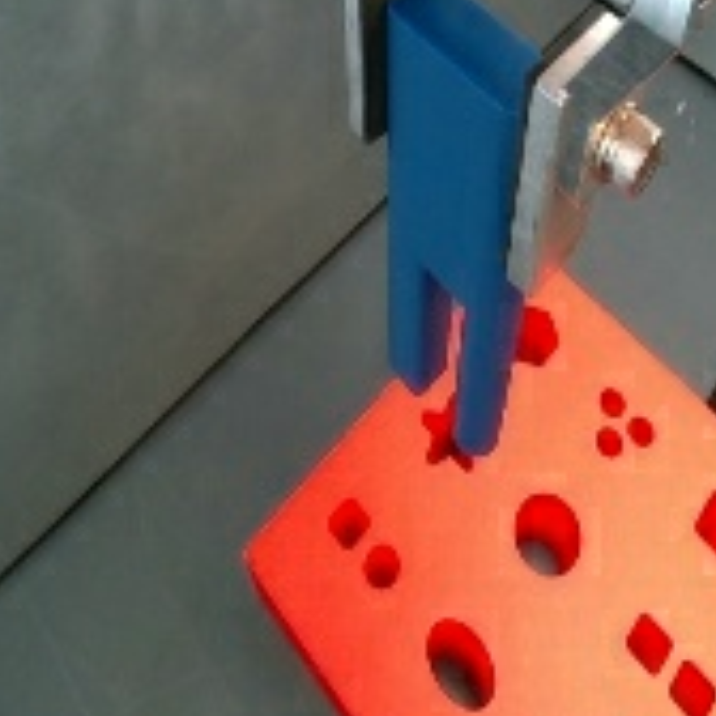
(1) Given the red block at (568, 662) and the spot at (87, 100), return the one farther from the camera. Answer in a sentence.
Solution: Of the red block at (568, 662) and the spot at (87, 100), the camera is farther from the spot at (87, 100).
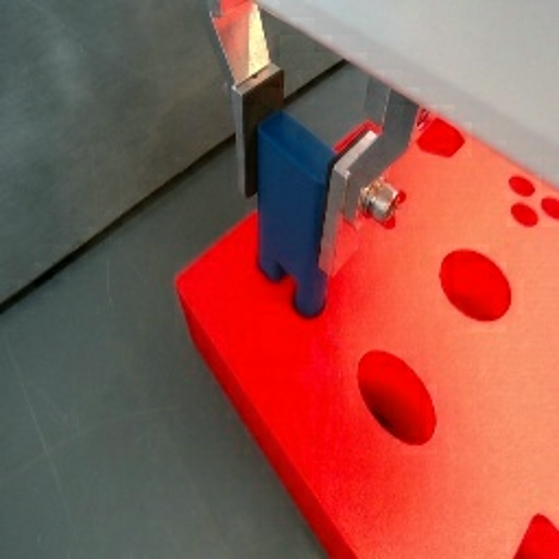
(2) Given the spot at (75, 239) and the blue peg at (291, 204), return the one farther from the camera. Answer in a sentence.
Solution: Of the spot at (75, 239) and the blue peg at (291, 204), the camera is farther from the spot at (75, 239).
